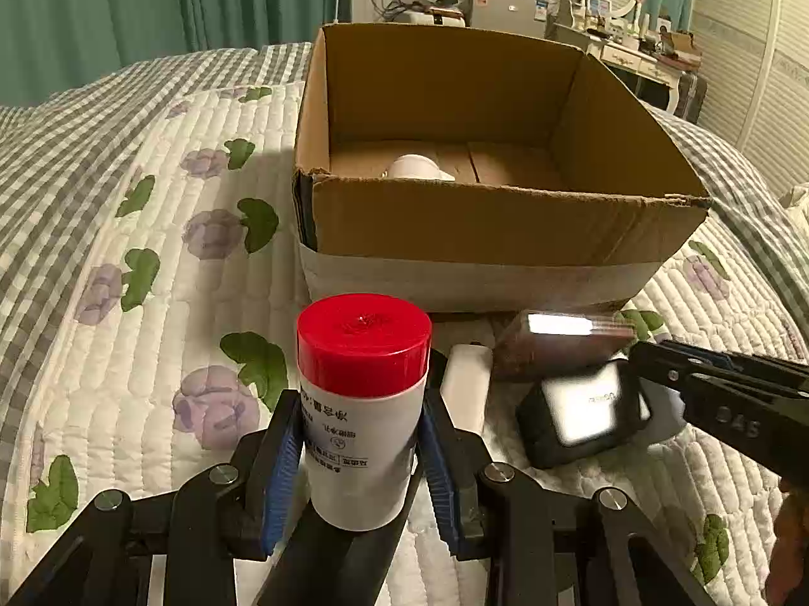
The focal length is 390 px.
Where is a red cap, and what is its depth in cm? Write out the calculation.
Pixel: (357, 343)
Edges: (297, 345), (429, 345)
Size in the image = 429 - 297 = 132 px
True size ≈ 3.2 cm
Distance = focal length · true size / size in the image = 390 · 3.2 / 132 = 9.5 cm
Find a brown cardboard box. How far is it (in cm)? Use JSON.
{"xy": [568, 200], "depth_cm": 13.6}
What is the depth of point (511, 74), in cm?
26.0
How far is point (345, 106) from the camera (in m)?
0.287
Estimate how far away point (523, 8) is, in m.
1.339
